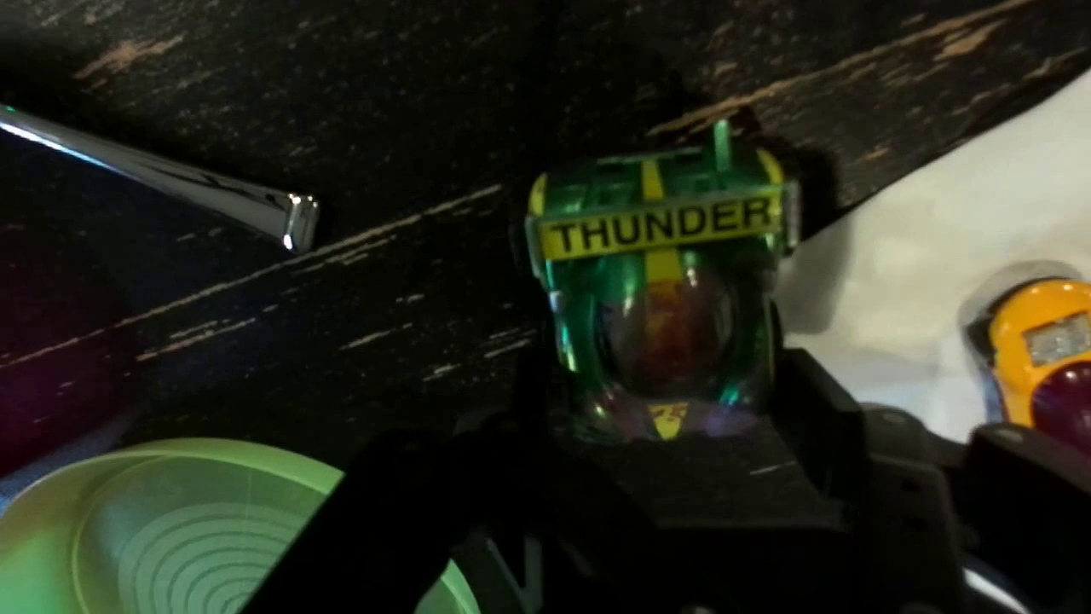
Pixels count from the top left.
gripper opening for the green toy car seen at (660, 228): 50 mm.
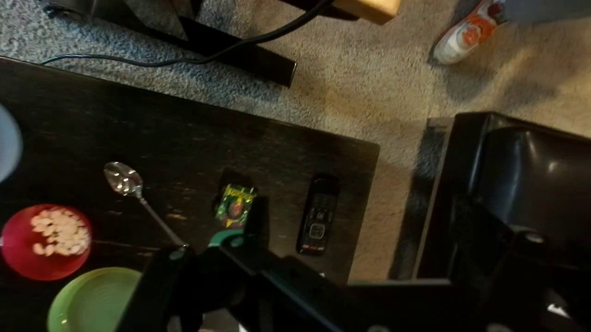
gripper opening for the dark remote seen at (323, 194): 56 mm.
